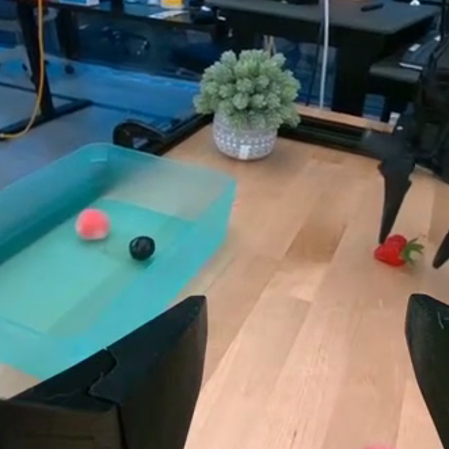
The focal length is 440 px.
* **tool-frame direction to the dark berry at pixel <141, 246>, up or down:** Down.
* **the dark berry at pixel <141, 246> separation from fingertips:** 34.4 centimeters.
